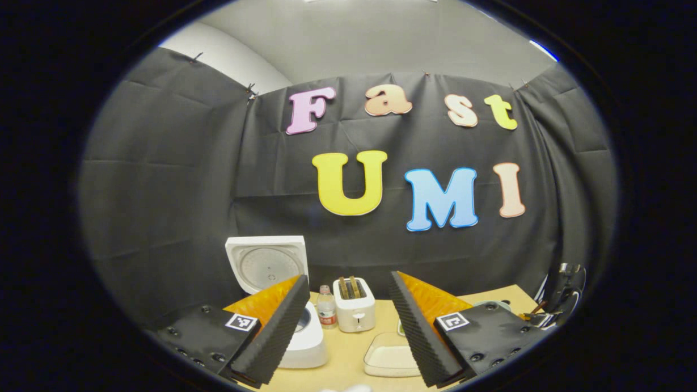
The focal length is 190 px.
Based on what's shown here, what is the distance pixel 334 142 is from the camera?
93.6 centimetres

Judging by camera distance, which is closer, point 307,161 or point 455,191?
point 455,191

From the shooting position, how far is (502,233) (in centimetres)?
70.4

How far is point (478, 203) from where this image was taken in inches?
29.54

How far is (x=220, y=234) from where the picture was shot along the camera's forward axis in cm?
85.9

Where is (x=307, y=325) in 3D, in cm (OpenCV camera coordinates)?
(-12.2, 43.8, 39.6)

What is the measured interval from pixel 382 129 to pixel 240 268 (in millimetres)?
962

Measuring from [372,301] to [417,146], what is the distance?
81.1 centimetres

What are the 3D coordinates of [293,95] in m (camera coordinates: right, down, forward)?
(-0.379, -0.787, 1.029)

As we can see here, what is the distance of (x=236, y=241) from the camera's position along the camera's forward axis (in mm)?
488

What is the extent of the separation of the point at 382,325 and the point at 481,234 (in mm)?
699

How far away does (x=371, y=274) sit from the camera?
87.0cm

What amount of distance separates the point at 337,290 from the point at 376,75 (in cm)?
139.6

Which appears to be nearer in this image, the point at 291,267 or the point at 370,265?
the point at 291,267

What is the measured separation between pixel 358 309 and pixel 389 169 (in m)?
0.714

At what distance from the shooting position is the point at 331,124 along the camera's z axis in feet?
3.138

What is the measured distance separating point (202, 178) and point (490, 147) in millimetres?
1615

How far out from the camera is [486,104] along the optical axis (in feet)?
2.420

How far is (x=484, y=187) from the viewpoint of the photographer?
2.441ft

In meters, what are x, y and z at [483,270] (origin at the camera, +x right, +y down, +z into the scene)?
(0.762, 0.476, 0.726)

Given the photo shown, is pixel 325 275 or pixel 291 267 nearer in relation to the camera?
pixel 291 267
